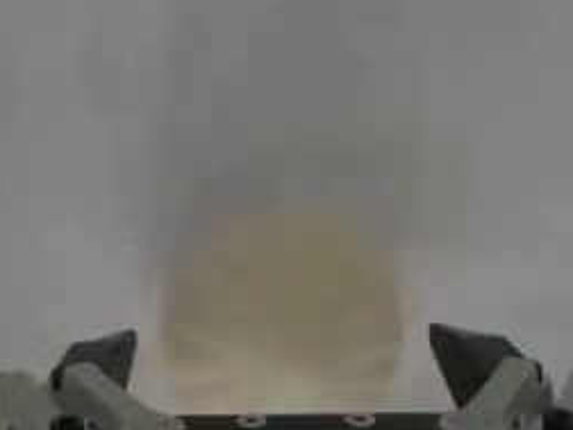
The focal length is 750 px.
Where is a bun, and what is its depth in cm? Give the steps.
Position in the image: (283, 310)
Endpoints: (161, 314), (400, 305)
Apparent size = √((400 - 161)² + (314 - 305)²) = 239 px
Real size ≈ 8.4 cm
Depth = focal length · real size / apparent size = 750 · 8.4 / 239 = 26.4 cm
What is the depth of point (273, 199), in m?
0.254
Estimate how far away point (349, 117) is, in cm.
25.5
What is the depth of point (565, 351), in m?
0.280
